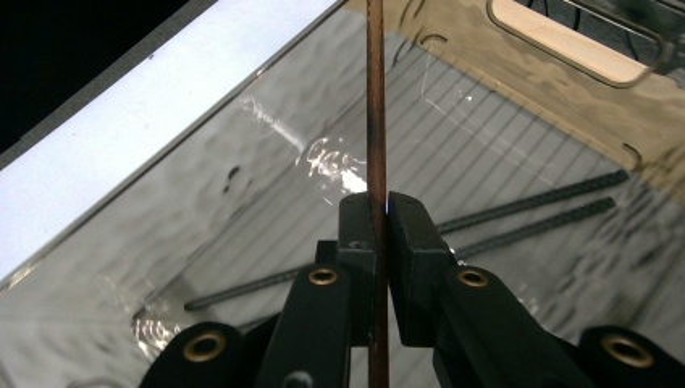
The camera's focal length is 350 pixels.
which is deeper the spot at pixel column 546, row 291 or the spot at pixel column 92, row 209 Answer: The spot at pixel column 546, row 291
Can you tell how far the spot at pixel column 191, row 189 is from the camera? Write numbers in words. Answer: Sixteen centimetres
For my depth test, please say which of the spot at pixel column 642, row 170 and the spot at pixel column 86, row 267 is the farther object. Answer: The spot at pixel column 642, row 170
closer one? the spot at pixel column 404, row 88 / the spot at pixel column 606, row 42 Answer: The spot at pixel column 606, row 42
